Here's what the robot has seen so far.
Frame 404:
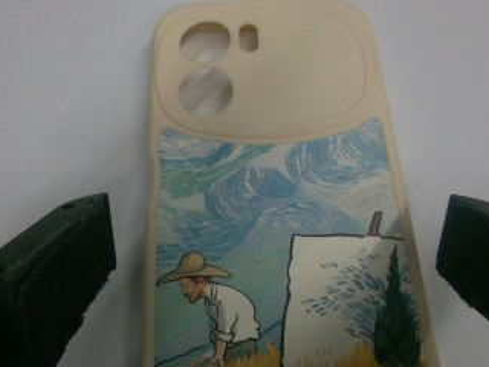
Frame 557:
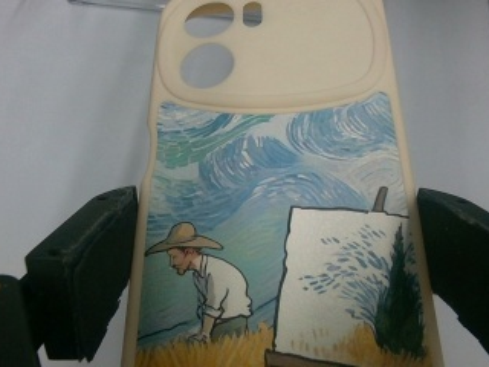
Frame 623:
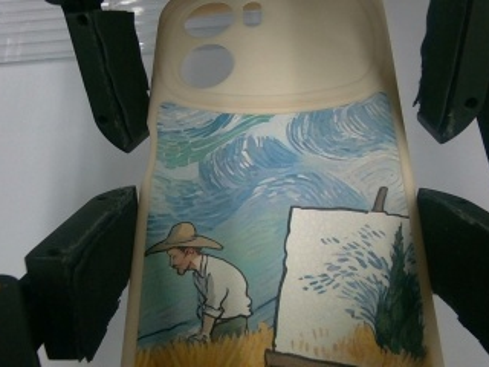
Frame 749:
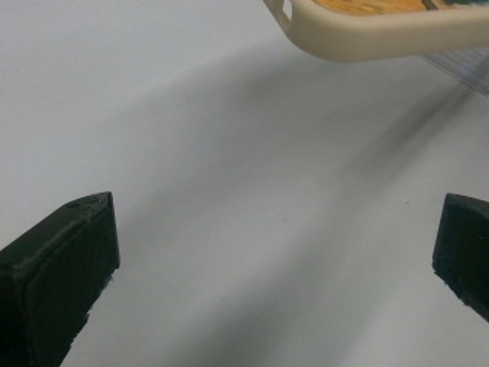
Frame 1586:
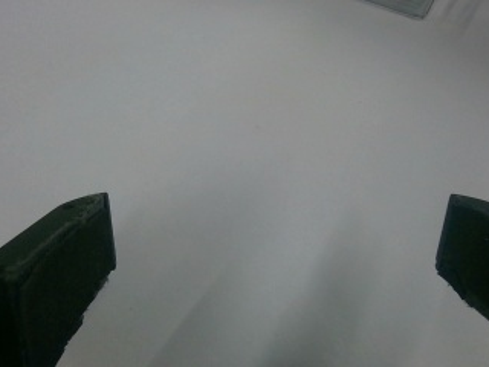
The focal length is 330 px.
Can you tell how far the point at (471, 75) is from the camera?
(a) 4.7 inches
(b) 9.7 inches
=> b
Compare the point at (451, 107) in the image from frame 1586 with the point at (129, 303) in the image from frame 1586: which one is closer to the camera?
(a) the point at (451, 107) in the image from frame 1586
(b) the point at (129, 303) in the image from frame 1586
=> b
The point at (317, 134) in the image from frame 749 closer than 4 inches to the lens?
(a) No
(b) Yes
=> a
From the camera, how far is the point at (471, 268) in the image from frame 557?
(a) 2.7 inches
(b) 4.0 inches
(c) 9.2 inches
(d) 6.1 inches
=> a
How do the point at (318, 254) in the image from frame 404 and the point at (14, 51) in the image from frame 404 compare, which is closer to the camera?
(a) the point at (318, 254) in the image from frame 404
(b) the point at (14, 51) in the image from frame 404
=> a
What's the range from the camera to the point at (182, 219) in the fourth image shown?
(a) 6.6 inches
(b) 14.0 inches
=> a
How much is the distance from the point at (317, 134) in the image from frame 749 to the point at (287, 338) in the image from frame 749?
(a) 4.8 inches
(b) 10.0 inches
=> a
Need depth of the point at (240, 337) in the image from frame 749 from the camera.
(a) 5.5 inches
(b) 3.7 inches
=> a
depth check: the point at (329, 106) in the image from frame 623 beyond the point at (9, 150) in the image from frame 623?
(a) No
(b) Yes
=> a
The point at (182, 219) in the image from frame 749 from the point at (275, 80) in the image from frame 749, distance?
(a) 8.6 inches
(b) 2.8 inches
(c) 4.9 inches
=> c
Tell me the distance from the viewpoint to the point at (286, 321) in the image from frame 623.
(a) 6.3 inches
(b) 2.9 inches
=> b
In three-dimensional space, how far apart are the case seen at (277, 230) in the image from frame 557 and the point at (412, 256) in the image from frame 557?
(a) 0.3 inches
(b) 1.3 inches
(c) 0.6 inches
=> b
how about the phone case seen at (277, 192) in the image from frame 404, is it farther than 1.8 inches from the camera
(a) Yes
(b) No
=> a
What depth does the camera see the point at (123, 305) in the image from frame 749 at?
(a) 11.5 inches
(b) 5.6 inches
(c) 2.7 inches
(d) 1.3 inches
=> b
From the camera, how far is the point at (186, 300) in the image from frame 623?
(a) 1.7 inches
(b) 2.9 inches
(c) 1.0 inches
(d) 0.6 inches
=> b
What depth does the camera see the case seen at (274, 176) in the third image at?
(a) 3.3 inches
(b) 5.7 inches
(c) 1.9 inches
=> a
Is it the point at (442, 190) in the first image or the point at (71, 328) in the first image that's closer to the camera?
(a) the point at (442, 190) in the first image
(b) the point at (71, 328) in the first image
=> b
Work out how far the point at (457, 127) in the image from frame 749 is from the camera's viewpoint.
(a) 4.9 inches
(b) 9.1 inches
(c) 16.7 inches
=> b
